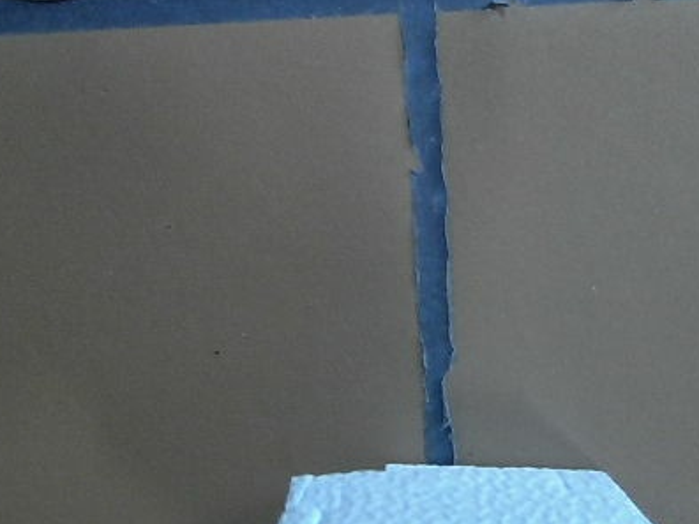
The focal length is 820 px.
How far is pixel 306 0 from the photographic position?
0.217m

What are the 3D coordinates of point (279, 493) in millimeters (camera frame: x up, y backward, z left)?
(-62, -225, 19)

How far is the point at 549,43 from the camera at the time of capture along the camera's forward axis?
21.7cm

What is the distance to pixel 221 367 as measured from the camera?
0.732 feet

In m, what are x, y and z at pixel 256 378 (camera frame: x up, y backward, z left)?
(-0.031, -0.223, 0.025)

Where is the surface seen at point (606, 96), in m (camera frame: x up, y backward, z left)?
(0.045, -0.218, -0.070)

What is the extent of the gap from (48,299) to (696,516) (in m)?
0.185

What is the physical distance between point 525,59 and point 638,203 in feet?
0.164

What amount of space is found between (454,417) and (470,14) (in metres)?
0.109

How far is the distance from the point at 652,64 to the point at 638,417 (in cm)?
9.7

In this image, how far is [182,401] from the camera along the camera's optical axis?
0.735 ft

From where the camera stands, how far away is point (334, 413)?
223 mm

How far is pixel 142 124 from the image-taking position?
0.721ft

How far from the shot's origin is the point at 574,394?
22.3 cm

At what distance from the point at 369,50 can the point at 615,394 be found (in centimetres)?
11.5

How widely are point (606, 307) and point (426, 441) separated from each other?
0.200 feet

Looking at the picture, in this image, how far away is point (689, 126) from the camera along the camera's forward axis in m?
0.218

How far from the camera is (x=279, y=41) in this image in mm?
218
